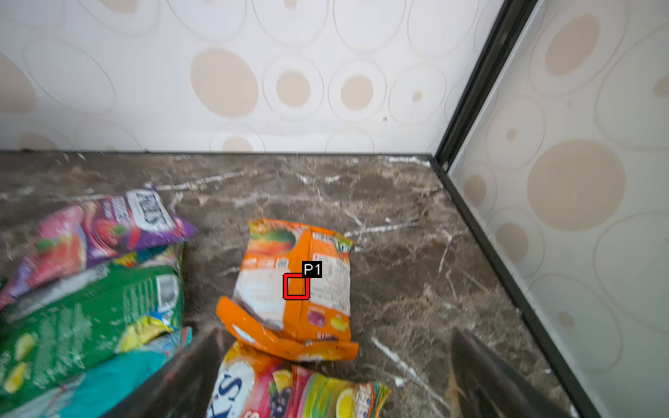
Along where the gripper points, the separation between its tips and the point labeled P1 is 10.8 centimetres.
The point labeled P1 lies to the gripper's left.
